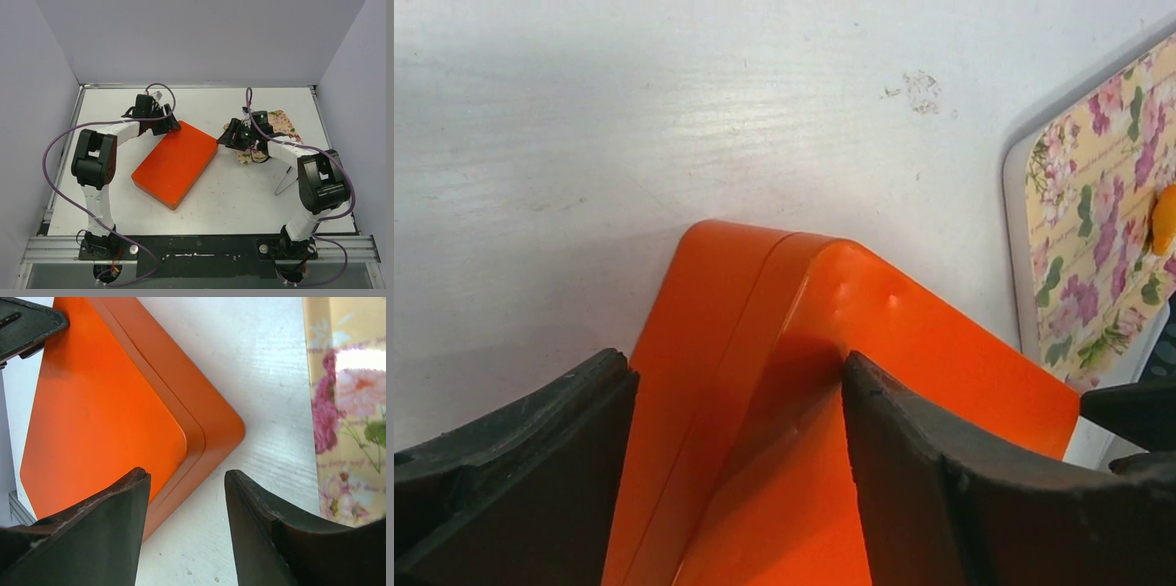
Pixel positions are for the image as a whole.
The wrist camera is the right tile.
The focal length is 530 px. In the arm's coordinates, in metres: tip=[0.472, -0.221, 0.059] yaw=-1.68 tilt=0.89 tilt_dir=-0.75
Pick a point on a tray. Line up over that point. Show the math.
Tray: pixel (1117, 185)
Spot straight below the gripper: (732, 359)
Gap right in the image: about 0.353 m
Gap up in the image: about 0.050 m
Image right, in the arm's axes = (cos(yaw), sin(yaw)) = (cos(-1.68), sin(-1.68)) = (-0.109, -0.994)
Image up, in the arm's axes = (-sin(yaw), cos(yaw)) = (0.994, -0.109)
Move = gap right * image right + gap up * image up = 0.353 * (-0.109, -0.994) + 0.050 * (0.994, -0.109) = (0.011, -0.356) m
Goal = tip + move = (0.472, -0.221) + (0.011, -0.356) = (0.483, -0.577) m
Length of the move = sqrt(0.011^2 + (-0.356)^2) = 0.356 m
Lined up already (within 0.02 m)? 0.356 >= 0.02, so no
